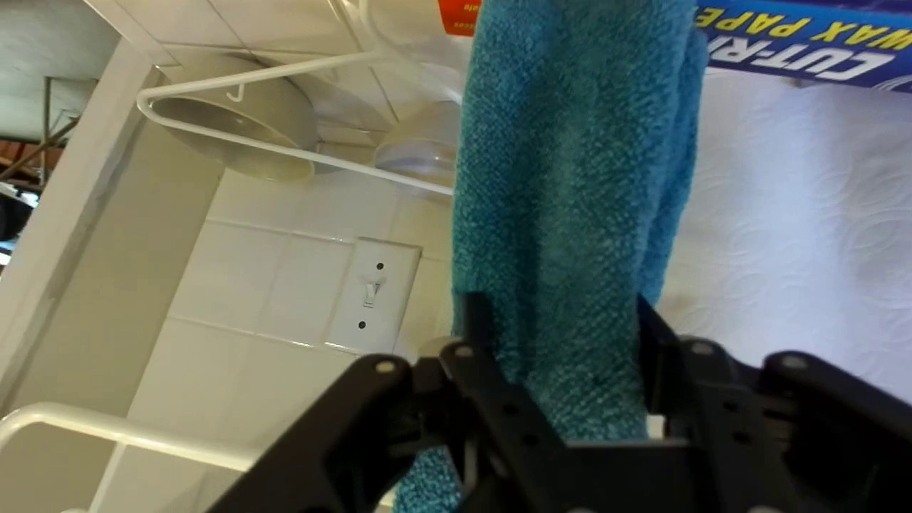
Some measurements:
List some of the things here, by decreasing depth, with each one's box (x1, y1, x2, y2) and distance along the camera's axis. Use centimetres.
white light switch: [326, 239, 422, 353], 50.1 cm
white paper towel roll: [659, 73, 912, 402], 31.5 cm
blue wax paper box: [695, 0, 912, 93], 23.2 cm

